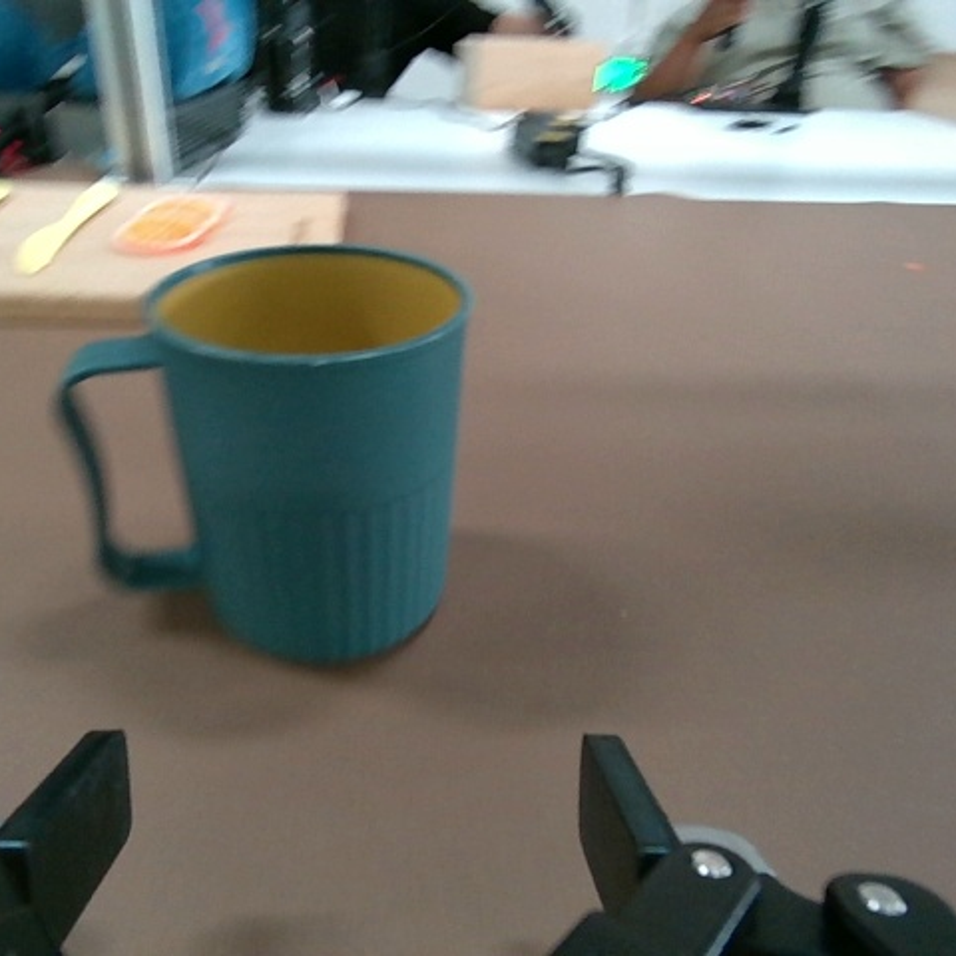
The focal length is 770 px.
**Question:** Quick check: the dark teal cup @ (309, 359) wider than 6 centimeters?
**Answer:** Yes.

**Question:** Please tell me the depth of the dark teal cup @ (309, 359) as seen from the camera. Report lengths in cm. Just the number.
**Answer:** 17.0

